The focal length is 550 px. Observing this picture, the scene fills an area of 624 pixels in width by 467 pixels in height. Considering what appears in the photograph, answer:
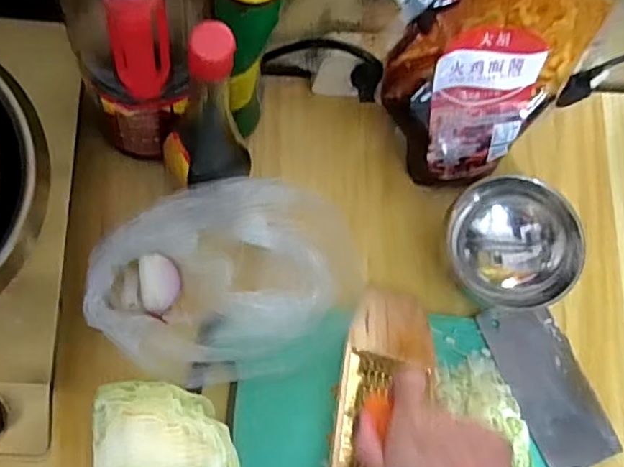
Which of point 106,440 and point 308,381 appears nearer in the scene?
point 106,440

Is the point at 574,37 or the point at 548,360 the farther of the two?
the point at 548,360

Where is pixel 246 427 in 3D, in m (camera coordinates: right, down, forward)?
(-0.065, 0.189, 0.511)

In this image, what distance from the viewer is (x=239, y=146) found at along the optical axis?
49.8 cm

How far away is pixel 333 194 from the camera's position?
0.61m

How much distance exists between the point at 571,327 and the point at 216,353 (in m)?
0.38

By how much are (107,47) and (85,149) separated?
16.6cm

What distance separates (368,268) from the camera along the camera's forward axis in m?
0.60

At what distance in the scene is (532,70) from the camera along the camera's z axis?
1.790ft

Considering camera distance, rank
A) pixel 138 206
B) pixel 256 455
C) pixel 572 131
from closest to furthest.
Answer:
pixel 256 455 → pixel 138 206 → pixel 572 131

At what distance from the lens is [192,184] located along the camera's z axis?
19.11 inches

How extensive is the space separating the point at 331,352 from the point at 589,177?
1.175 feet

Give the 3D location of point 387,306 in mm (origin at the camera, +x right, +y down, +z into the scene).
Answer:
(72, 77, 569)

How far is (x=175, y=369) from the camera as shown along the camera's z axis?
1.601ft

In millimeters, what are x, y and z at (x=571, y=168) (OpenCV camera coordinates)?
(277, -65, 671)

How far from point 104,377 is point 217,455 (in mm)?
143

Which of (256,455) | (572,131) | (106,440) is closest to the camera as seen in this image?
(106,440)

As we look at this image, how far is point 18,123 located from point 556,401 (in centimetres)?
57.5

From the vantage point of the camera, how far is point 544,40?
0.52 metres

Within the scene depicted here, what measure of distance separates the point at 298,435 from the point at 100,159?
0.35 meters

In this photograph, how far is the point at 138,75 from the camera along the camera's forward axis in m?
0.42

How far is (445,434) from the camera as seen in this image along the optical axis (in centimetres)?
38.0

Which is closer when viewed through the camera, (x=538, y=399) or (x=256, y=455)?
(x=256, y=455)
